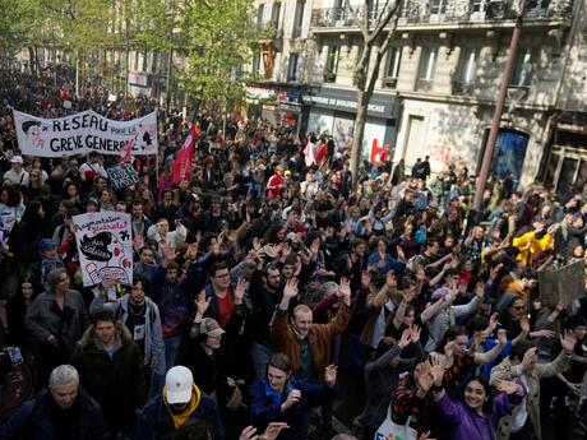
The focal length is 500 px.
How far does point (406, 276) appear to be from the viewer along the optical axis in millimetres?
6428

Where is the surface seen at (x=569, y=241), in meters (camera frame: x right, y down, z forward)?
(5.72, 0.45, 10.56)

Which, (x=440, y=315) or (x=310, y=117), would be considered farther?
(x=310, y=117)

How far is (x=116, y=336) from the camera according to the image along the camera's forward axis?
4.22 metres

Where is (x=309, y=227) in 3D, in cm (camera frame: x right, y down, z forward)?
(28, 14, 902)

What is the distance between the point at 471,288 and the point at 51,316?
18.3 feet

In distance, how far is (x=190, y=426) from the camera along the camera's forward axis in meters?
2.85

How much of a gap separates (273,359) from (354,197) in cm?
643

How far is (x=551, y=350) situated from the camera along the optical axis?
19.3 ft

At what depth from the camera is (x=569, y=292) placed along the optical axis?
6.25 meters

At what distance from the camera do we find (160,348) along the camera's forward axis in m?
4.83

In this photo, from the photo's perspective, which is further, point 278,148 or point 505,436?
point 278,148

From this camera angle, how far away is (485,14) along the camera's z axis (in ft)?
66.3

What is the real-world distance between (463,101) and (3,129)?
57.5ft

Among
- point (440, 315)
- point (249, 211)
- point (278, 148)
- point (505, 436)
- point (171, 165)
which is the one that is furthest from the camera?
point (278, 148)

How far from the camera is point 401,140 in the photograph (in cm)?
2461

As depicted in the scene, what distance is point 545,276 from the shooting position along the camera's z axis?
6314 mm

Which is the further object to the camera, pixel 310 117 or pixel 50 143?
pixel 310 117

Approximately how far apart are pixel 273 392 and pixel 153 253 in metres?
2.79

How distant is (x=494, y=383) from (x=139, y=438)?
116 inches

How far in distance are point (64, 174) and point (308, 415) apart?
7.48m

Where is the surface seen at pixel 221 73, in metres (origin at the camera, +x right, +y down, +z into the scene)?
(-3.61, -7.33, 24.75)

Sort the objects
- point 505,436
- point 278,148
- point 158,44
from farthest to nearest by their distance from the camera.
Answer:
point 158,44 > point 278,148 > point 505,436
